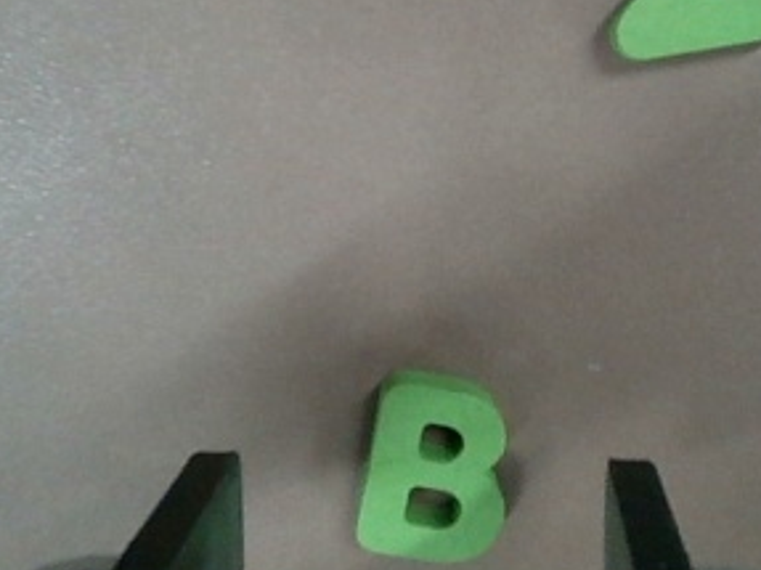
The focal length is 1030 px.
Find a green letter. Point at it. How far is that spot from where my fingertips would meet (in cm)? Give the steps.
Where the fingertips would meet: at (421, 537), depth ≈ 16.4 cm
Green letter: at (433, 507), depth ≈ 18.5 cm
Ahead = object depth − fingertip depth = 18.5 − 16.4 = 2.1 cm
Right of the fingertips ≈ 0.1 cm
Down from the fingertips ≈ 0.2 cm
Distance = √(ahead² + right² + down²) = √(2.1² + 0.1² + 0.2²) = 2.1 cm
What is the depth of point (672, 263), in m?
0.184
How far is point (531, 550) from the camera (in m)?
0.188
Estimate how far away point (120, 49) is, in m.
0.172
